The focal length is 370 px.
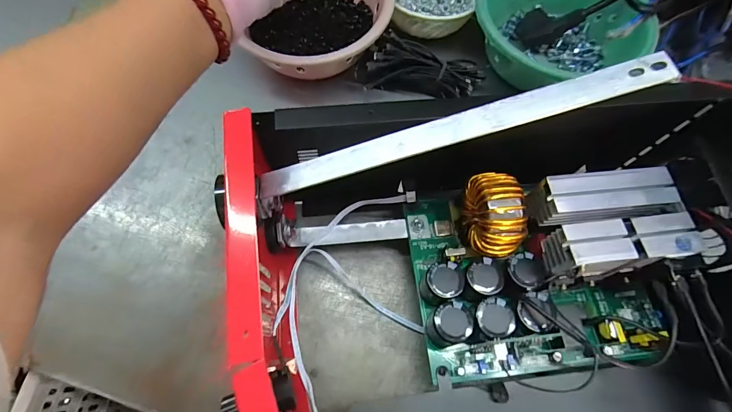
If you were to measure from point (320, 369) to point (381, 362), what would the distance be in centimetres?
5.2

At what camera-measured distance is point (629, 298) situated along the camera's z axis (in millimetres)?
309

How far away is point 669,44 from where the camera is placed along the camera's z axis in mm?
465

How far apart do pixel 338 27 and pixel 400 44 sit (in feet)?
0.297

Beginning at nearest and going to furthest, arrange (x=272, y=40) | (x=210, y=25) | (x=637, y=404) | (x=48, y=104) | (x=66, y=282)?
(x=48, y=104) < (x=210, y=25) < (x=637, y=404) < (x=66, y=282) < (x=272, y=40)

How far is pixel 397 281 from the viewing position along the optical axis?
0.345 m

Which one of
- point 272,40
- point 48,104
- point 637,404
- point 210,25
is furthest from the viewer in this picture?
point 272,40

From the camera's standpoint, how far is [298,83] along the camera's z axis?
413mm

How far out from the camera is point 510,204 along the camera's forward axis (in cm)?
27.8

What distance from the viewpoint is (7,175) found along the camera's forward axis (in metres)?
0.169

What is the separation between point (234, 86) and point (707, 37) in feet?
1.897

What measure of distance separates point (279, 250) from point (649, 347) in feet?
0.985

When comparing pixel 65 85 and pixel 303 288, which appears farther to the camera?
pixel 303 288

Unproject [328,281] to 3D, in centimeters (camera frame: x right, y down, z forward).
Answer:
(-3.4, 6.9, 34.2)

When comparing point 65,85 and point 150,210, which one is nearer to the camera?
point 65,85

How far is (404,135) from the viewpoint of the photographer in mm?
218

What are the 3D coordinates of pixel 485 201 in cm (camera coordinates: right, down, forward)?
(9.0, -0.3, 28.0)

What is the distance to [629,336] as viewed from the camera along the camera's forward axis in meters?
0.294

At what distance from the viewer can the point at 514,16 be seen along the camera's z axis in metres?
0.453

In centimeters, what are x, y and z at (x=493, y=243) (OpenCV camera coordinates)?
(10.1, 3.0, 29.2)

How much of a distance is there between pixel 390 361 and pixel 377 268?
0.082 meters

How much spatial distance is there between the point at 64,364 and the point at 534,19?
0.568m
